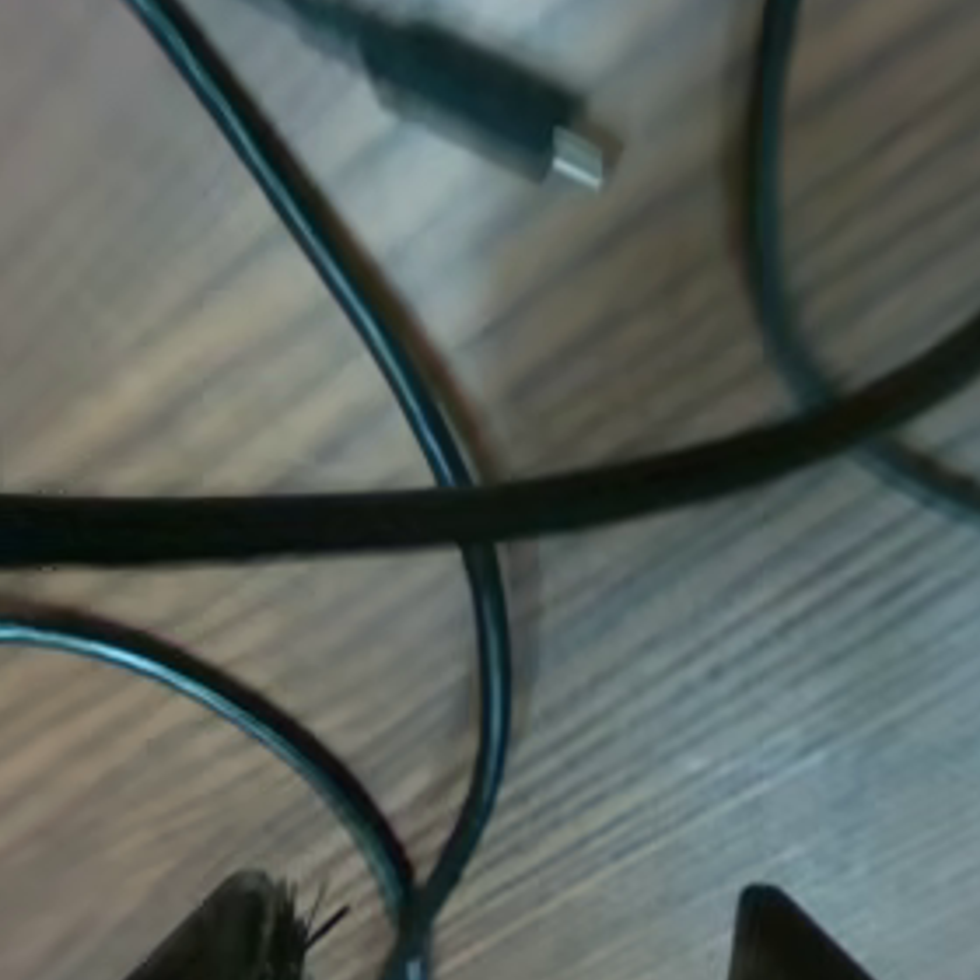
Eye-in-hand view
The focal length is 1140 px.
- the small plug at pixel (449, 78) real width (mm): 11
- max dimension of the small plug at pixel (449, 78) (mm): 36
